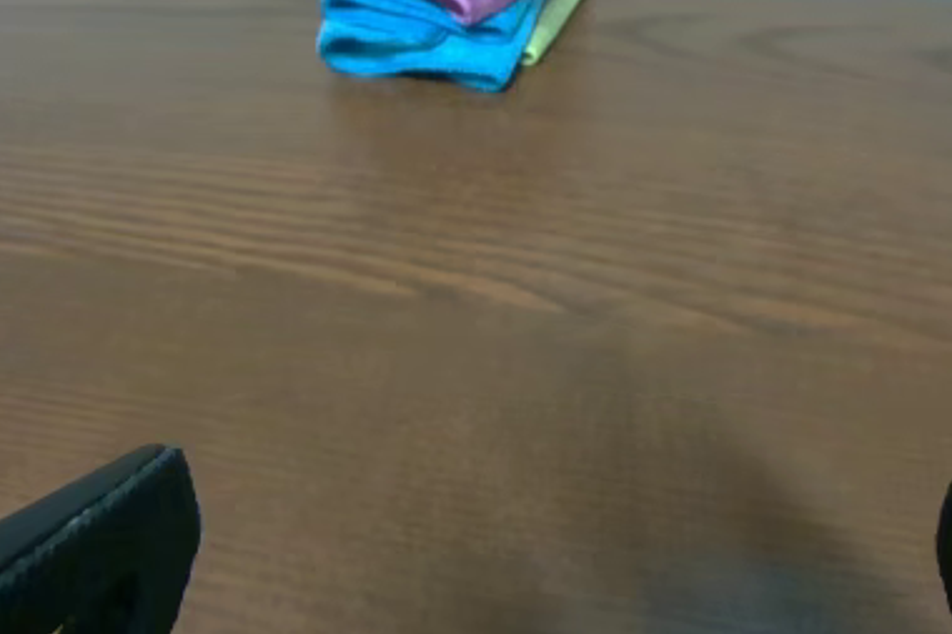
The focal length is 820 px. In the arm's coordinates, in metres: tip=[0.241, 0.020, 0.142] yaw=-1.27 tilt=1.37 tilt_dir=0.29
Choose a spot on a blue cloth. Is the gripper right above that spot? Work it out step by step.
Blue cloth: at (392, 36)
Where the gripper would land: below the picture
Error right in the picture ≈ -0.091 m
Error up in the picture ≈ 0.359 m
Picture right, in the arm's axes = (cos(yaw), sin(yaw)) = (cos(-1.27), sin(-1.27)) = (0.296, -0.955)
Picture up, in the arm's axes = (-sin(yaw), cos(yaw)) = (0.955, 0.296)
Move = error right × picture right + error up × picture up = -0.091 × (0.296, -0.955) + 0.359 × (0.955, 0.296) = (0.316, 0.193) m
Target = tip + move = (0.241, 0.020) + (0.316, 0.193) = (0.557, 0.213) m
Distance to move = √(0.316² + 0.193²) = 0.370 m
Lined up (within 0.02 m)? 0.370 ≥ 0.02, so no
